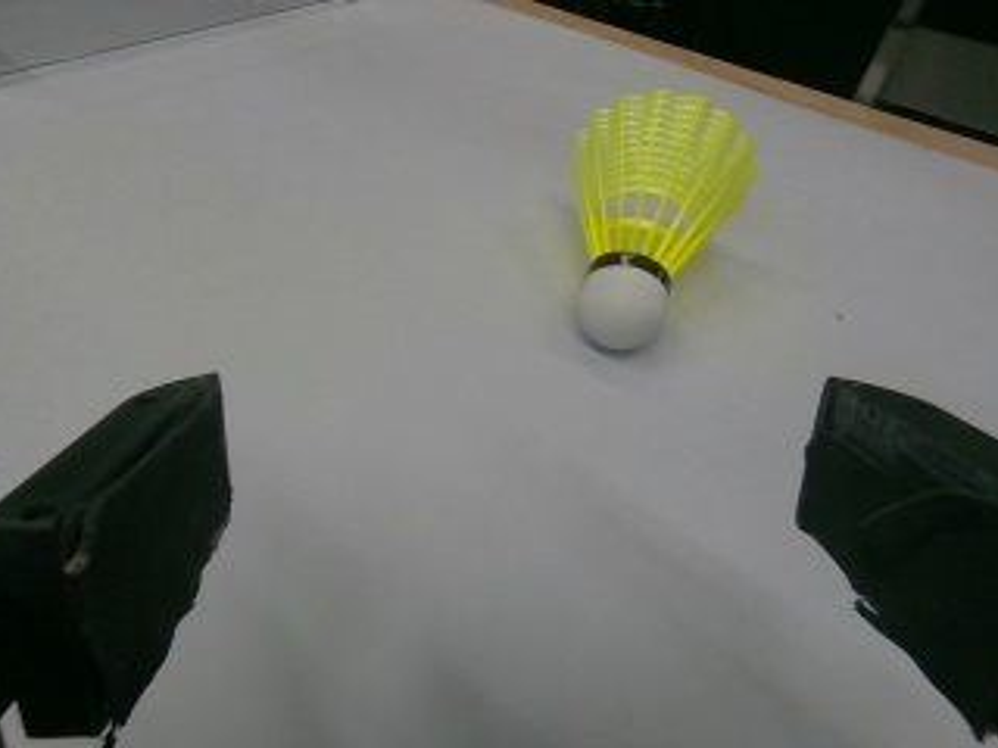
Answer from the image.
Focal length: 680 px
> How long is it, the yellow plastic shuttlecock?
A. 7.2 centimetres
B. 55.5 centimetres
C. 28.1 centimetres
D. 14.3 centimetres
A. 7.2 centimetres
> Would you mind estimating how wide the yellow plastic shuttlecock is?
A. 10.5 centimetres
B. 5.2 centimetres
B. 5.2 centimetres
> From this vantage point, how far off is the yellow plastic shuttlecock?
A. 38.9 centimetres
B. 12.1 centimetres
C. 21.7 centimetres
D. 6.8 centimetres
C. 21.7 centimetres
